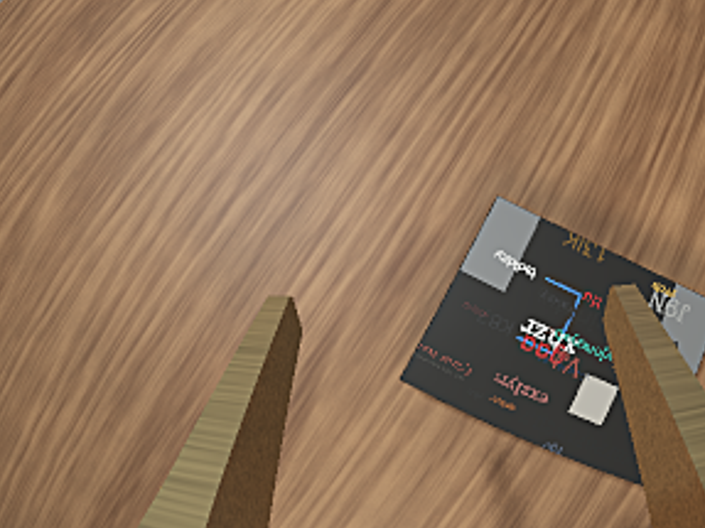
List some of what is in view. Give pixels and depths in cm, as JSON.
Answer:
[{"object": "box", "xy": [546, 337], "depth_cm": 28.5}]

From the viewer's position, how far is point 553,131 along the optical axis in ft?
1.116

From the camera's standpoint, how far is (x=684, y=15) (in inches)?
13.31

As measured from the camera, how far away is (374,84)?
0.366 metres

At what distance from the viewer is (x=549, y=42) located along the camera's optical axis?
1.155 feet

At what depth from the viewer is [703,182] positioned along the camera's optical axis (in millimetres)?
316

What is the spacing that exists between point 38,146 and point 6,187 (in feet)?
0.165

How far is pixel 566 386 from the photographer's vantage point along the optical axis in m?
0.279

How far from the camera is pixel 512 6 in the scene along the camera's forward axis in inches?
14.24

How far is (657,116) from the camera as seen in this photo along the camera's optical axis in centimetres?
33.0

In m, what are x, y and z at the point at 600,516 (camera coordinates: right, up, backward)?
(0.153, -0.181, -0.294)

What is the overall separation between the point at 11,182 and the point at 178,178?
0.602ft

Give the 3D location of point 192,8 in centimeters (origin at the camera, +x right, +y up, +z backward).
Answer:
(-15.1, 21.5, -40.4)
